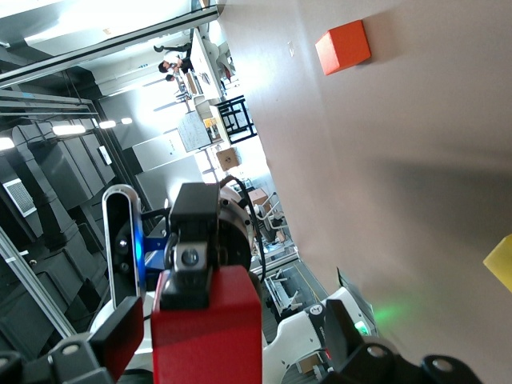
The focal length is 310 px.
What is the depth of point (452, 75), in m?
0.30
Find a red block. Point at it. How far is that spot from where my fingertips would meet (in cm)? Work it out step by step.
Where the fingertips would meet: at (237, 306), depth ≈ 16.4 cm
Red block: at (342, 48), depth ≈ 40.2 cm
Forward = object depth − fingertip depth = 40.2 − 16.4 = 23.8 cm
Right of the fingertips ≈ 12.0 cm
Down from the fingertips ≈ -24.9 cm
Straight-line distance = √(forward² + right² + down²) = √(23.8² + 12.0² + (-24.9)²) = 36.5 cm
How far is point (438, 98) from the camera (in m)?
0.33
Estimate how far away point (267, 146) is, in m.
1.27
